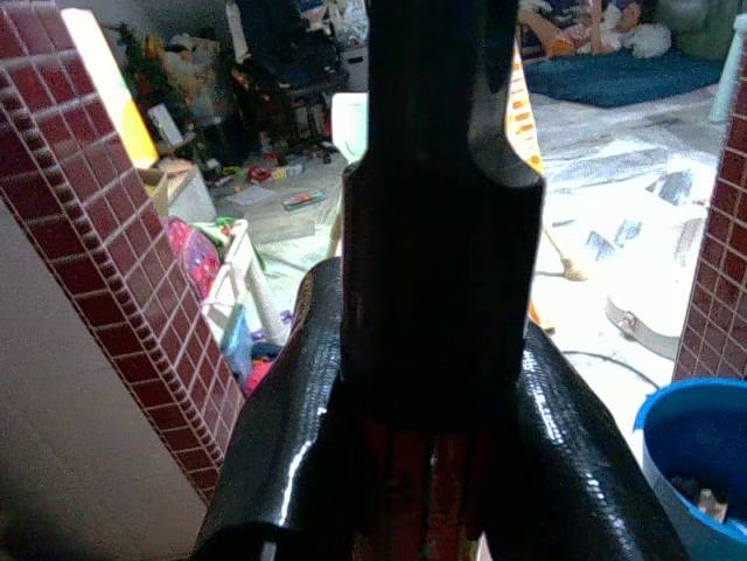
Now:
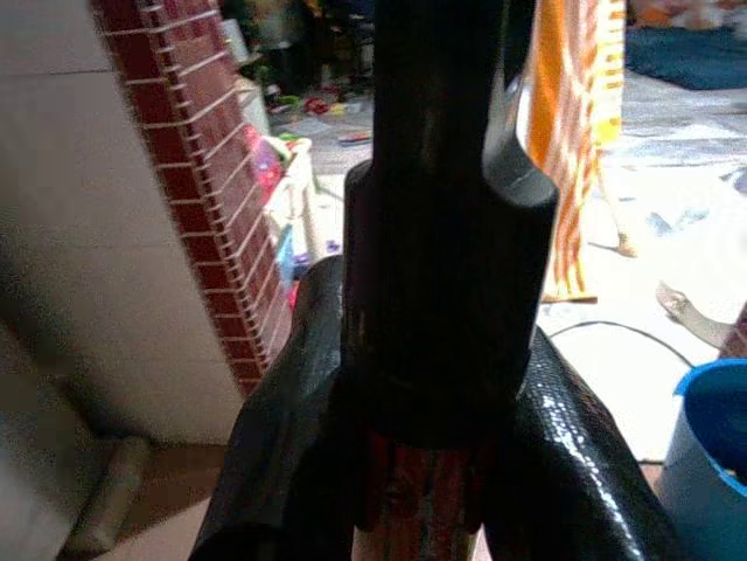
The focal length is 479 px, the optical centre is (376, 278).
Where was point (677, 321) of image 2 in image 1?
[632, 339]
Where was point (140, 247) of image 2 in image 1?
[71, 376]
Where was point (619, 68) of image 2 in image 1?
[528, 112]
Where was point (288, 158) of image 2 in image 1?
[226, 243]
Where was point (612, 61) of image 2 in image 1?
[520, 107]
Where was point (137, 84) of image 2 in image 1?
[38, 224]
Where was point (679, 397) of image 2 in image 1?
[640, 432]
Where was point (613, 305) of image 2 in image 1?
[570, 333]
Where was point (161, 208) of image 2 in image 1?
[86, 337]
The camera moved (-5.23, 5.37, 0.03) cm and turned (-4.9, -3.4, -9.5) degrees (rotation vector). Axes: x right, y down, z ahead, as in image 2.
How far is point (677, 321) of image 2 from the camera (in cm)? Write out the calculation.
Match in image 1: (632, 339)
Lens distortion: small
Corrected for the turn = (632, 339) rotated by (4.9, 3.4, 9.5) degrees = (656, 344)
Shift in y = 344 - 321 = 23 px
Pixels from centre = 344 - 278 = 66 px
Depth = (focal length × move down - pixels from centre × move ahead) / shift = (479 × 5.37 - 66 × 0.03) / 23 = (2572.23 - 1.98) / 23 = 2570.25 / 23 = 111.8 cm
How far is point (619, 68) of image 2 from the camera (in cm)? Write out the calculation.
Match in image 1: (528, 112)
Lens distortion: small
Corrected for the turn = (528, 112) rotated by (4.9, 3.4, 9.5) degrees = (596, 92)
Shift in y = 92 - 68 = 24 px
Pixels from centre = 92 - 278 = -186 px
Depth = (focal length × move down - pixels from centre × move ahead) / shift = (479 × 5.37 - (-186) × 0.03) / 24 = (2572.23 - (-5.58)) / 24 = 2577.81 / 24 = 107.4 cm
